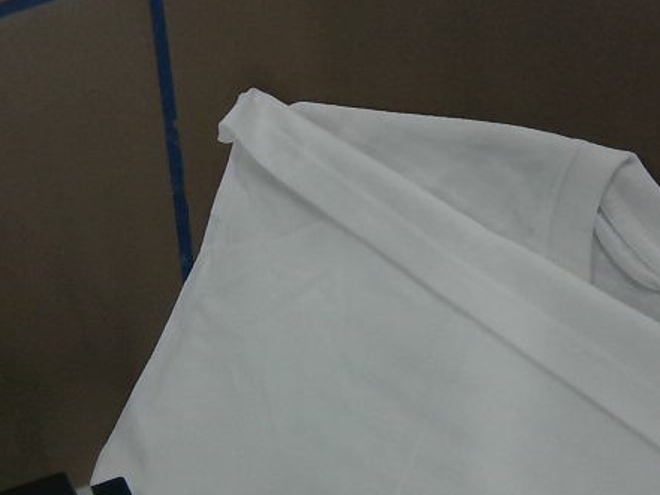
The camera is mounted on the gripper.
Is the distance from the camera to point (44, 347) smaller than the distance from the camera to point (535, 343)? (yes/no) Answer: No
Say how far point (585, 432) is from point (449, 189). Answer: Roughly 5.3 in
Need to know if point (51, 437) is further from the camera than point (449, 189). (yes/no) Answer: Yes
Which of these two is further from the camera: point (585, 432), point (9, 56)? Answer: Point (9, 56)
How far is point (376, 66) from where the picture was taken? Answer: Roughly 14.3 in
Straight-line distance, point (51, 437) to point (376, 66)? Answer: Roughly 12.7 in
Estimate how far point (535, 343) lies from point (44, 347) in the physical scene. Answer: Roughly 12.7 in
